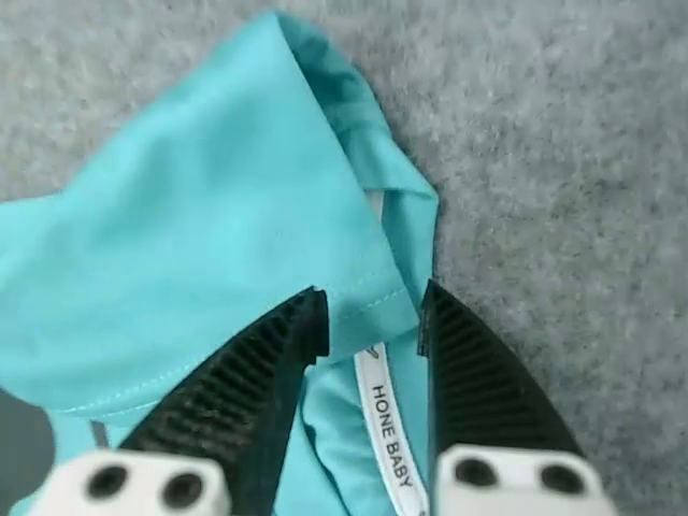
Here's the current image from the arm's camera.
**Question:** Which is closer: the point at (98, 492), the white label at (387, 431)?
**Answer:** The point at (98, 492) is closer to the camera.

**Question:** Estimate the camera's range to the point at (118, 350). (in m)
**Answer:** Around 0.150 m.

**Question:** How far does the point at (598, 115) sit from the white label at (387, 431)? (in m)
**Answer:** It comes to 0.107 m.

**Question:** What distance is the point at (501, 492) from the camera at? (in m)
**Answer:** Depth: 0.072 m.

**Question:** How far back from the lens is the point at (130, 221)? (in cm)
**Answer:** Somewhere near 14.5 cm.

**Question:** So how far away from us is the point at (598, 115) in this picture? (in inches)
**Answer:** Approximately 5.3 in.

